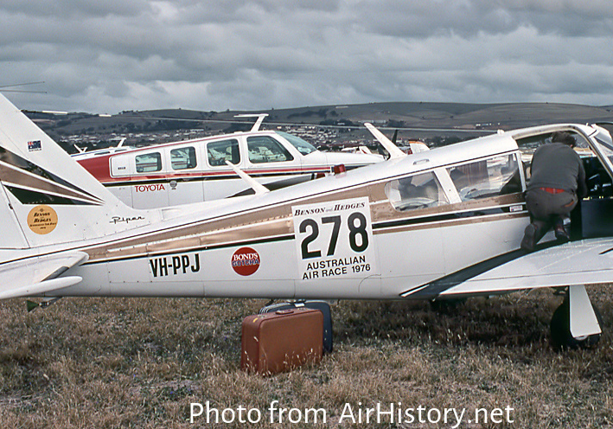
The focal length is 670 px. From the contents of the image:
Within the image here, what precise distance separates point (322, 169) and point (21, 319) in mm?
6862

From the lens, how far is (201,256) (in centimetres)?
633

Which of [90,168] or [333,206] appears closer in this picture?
[333,206]

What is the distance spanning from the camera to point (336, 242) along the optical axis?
6348mm

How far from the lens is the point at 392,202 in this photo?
6.36 metres

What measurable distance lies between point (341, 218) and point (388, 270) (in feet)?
2.22

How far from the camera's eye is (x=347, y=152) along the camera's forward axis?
15278 millimetres

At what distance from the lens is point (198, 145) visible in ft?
44.4

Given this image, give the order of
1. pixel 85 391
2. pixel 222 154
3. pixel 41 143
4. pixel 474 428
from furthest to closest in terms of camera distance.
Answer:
1. pixel 222 154
2. pixel 41 143
3. pixel 85 391
4. pixel 474 428

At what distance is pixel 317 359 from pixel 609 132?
4072 mm

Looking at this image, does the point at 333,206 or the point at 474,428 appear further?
the point at 333,206

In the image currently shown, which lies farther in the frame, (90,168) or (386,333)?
(90,168)

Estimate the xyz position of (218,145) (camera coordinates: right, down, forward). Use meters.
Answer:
(-1.78, -1.40, 13.63)

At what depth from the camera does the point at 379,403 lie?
5218 mm

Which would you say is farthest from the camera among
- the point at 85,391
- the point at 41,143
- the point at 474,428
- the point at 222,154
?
the point at 222,154

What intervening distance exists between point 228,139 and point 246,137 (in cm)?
38

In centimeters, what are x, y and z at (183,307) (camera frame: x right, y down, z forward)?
(-161, 122, 901)

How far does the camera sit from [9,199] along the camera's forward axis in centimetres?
665

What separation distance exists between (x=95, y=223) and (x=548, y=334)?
4.77 m

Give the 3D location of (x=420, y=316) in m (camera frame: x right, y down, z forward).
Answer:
(1.36, 1.21, 7.91)

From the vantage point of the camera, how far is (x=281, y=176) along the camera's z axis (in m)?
13.7

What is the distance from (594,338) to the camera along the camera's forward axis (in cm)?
616

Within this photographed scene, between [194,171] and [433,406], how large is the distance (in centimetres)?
919
